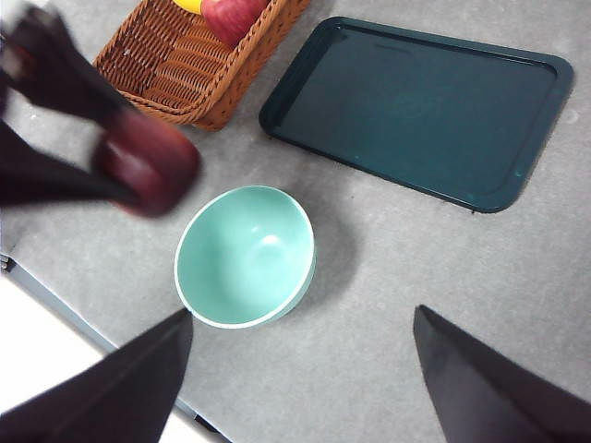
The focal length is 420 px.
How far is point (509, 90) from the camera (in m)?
0.374
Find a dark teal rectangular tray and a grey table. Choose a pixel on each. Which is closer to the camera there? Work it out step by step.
Dark teal rectangular tray: at (420, 111), depth ≈ 39.4 cm
Grey table: at (388, 278), depth ≈ 34.2 cm
Comparison: 34.2 < 39.4
Closer: grey table
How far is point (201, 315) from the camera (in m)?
0.301
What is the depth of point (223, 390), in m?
0.346
